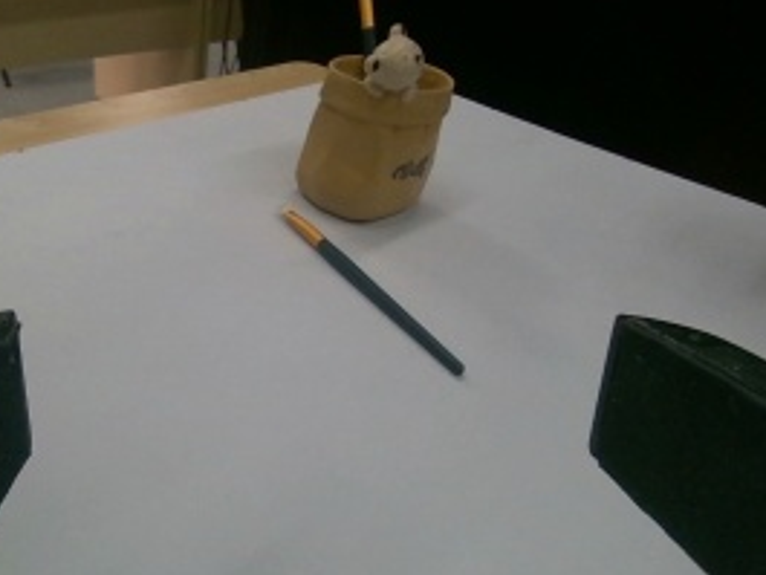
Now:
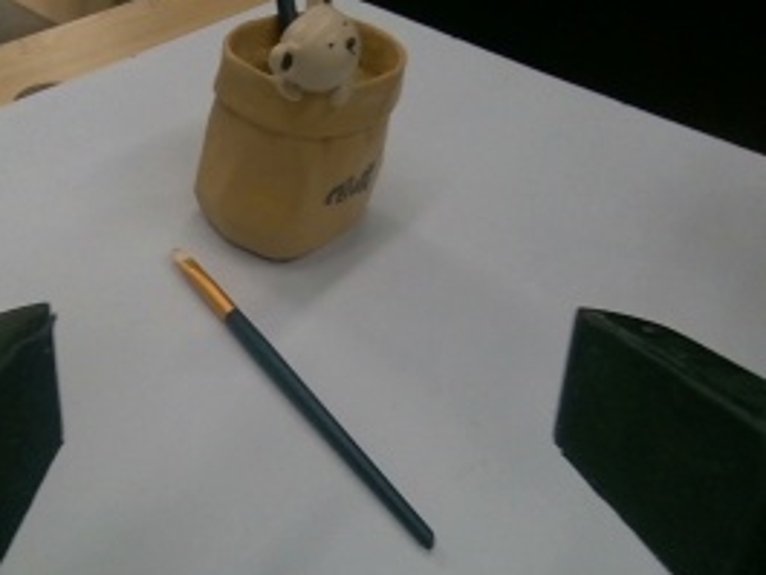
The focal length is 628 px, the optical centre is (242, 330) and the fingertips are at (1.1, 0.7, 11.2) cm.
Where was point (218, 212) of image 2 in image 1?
[313, 185]
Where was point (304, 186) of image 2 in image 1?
[379, 160]
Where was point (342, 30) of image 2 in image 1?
[412, 50]
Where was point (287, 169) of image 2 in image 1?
[367, 147]
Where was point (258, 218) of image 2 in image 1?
[343, 184]
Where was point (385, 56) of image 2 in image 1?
[439, 81]
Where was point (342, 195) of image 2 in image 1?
[404, 173]
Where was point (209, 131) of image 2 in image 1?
[312, 125]
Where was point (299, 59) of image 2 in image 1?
[383, 65]
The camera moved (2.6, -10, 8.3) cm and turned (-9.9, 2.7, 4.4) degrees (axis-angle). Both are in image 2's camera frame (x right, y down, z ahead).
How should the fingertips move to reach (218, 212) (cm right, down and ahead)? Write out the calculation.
Match in image 1: (313, 185)
Lens distortion: small
Without the rotation = (313, 185) rotated by (9.9, -2.7, -4.4) degrees = (270, 61)
Disparity in y = 61 - 212 = -151 px
Pixels from centre = 61 - 330 = -269 px
Depth = (focal length * move down - pixels from centre * move ahead) / disparity = (628 * (-10) - (-269) * 8.3) / (-151) = (-6280 - (-2232.7)) / (-151) = -4047.3 / (-151) = 26.8 cm
Right of the camera = (x - centre x) * depth / focal length = (218 - 242) * 26.8 / 628 = -1.0 cm
Down from the camera = (y - centre y) * depth / focal length = (212 - 330) * 26.8 / 628 = -5.0 cm
Offset = (right, down, depth) - fingertips = (-1.0, -5.0, 26.8) - (1.1, 0.7, 11.2) = (-2.1, -5.7, 15.6) cm
If I closed now, would that point be between the fingertips? no
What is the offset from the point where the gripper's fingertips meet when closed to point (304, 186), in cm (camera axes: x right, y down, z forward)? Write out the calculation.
Match in image 1: (379, 160)
Lens distortion: small
Without the rotation = (379, 160) rotated by (9.9, -2.7, -4.4) degrees = (338, 29)
Disparity in y = 29 - 186 = -157 px
Pixels from centre = 29 - 330 = -301 px
Depth = (focal length * move down - pixels from centre * move ahead) / disparity = (628 * (-10) - (-301) * 8.3) / (-157) = (-6280 - (-2498.3)) / (-157) = -3781.7 / (-157) = 24.1 cm
Right of the camera = (x - centre x) * depth / focal length = (304 - 242) * 24.1 / 628 = 2.4 cm
Down from the camera = (y - centre y) * depth / focal length = (186 - 330) * 24.1 / 628 = -5.5 cm
Offset = (right, down, depth) - fingertips = (2.4, -5.5, 24.1) - (1.1, 0.7, 11.2) = (1.3, -6.2, 12.9) cm
If I closed now, would that point be between the fingertips? no
